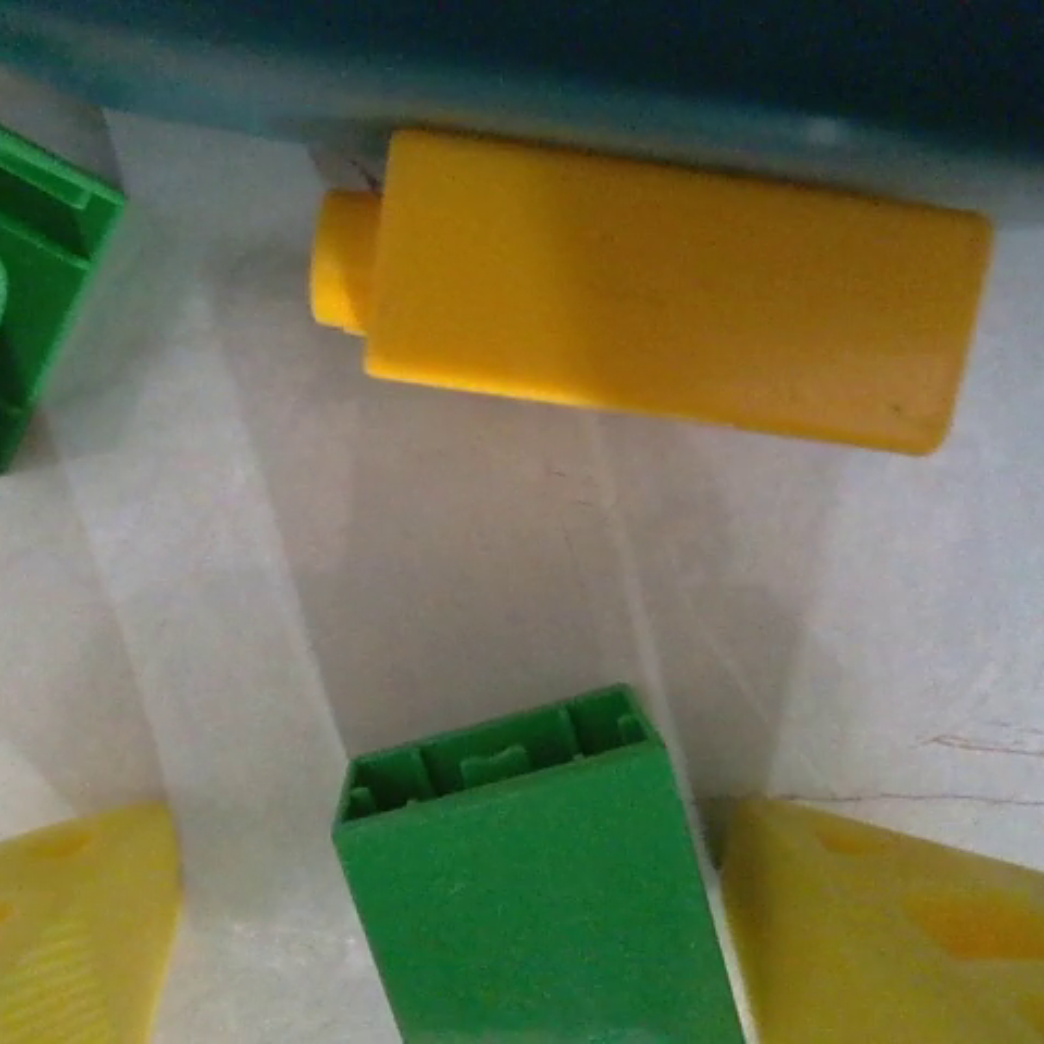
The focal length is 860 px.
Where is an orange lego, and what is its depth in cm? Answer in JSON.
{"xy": [651, 283], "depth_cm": 5.3}
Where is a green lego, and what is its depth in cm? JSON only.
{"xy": [531, 871], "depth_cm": 7.7}
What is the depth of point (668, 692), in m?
0.09
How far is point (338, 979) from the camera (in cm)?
9.7
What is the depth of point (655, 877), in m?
0.08
